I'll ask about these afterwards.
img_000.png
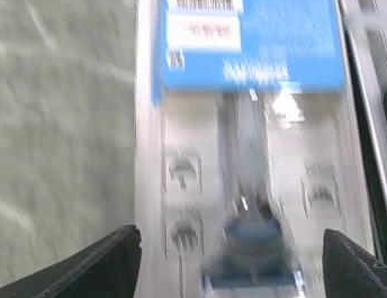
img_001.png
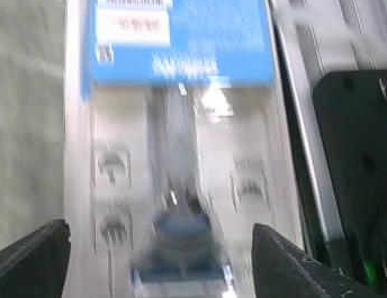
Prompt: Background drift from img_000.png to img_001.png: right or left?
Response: left

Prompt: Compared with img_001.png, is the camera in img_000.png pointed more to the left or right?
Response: left

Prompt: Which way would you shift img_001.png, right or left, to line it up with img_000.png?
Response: right

